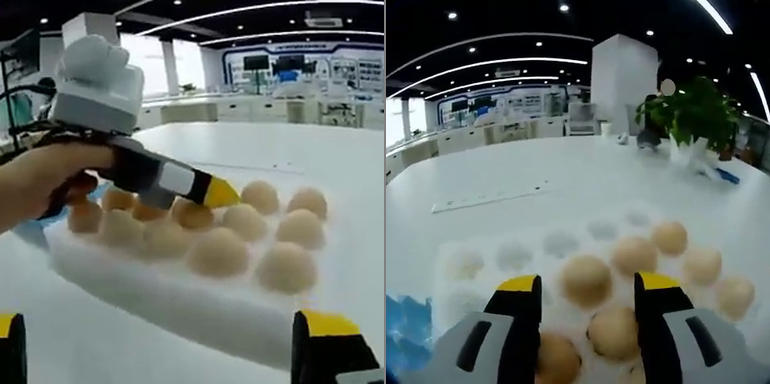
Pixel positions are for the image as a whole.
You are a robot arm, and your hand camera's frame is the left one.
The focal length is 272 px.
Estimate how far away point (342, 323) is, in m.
0.079
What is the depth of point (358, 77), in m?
4.543
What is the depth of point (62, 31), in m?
4.193
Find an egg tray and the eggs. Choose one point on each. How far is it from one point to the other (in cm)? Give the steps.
Egg tray: pixel (167, 289), depth ≈ 19.1 cm
Eggs: pixel (219, 252), depth ≈ 19.0 cm
Offset in the image plane ≈ 4.7 cm
Depth offset = 19.1 − 19.0 = 0.1 cm
Distance = √(offset in the image plane² + depth offset²) = √(4.7² + 0.1²) = 4.7 cm
